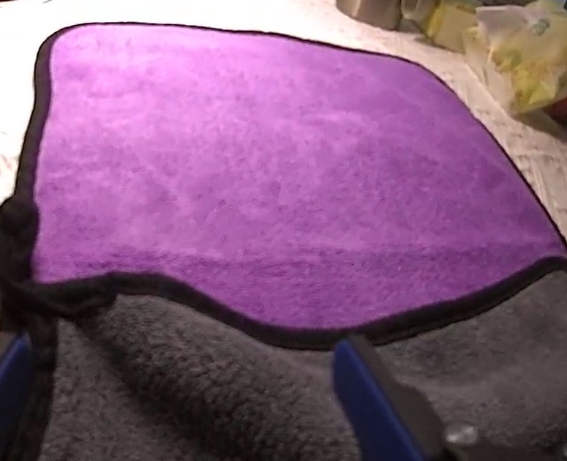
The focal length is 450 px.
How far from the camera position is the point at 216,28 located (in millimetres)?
288

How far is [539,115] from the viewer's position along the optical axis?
398 millimetres

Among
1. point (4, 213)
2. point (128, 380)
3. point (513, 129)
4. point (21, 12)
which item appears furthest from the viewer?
point (513, 129)

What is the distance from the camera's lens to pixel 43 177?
0.156 meters

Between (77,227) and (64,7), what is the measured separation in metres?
0.209

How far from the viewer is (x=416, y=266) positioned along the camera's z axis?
0.190 m

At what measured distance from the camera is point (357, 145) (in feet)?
0.769

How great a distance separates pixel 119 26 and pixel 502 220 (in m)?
0.263

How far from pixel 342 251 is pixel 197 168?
7.0cm

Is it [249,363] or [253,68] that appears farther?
[253,68]

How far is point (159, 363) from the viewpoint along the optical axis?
0.108 m

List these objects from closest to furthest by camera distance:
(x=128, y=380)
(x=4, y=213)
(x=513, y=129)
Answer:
1. (x=128, y=380)
2. (x=4, y=213)
3. (x=513, y=129)

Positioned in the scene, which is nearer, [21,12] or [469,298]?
[469,298]

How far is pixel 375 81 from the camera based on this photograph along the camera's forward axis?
298mm

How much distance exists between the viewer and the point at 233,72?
252 millimetres

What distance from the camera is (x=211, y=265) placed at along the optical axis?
0.513ft

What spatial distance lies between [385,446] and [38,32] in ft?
0.928

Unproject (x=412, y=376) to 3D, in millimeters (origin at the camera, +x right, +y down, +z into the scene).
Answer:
(47, 49, 146)

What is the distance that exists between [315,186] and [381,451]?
0.135 metres

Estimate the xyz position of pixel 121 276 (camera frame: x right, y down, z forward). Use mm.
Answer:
(-48, 14, 127)

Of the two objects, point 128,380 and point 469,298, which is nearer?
point 128,380

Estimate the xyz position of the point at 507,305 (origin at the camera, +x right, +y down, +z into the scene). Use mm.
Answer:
(106, 34, 188)

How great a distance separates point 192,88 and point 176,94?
0.039 feet
